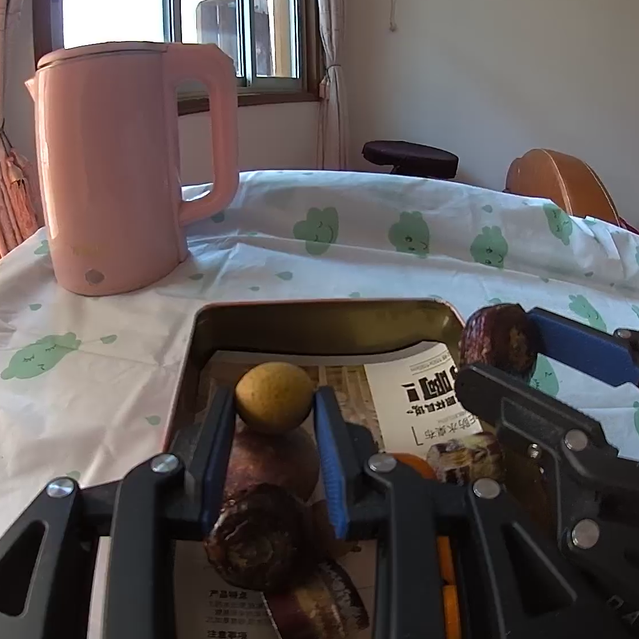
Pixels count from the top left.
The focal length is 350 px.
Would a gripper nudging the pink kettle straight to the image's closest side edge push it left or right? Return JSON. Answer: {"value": "left"}
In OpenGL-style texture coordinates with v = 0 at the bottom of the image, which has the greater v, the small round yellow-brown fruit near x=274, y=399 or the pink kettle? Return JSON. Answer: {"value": "the pink kettle"}
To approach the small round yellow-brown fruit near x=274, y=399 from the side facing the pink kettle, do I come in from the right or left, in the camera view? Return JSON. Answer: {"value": "left"}
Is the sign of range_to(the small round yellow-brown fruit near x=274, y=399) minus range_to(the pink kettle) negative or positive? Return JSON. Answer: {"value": "negative"}
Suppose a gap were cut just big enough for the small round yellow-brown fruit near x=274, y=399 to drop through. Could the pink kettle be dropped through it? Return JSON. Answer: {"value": "no"}
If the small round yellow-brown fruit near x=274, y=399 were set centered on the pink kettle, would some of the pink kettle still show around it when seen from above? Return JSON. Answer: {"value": "yes"}
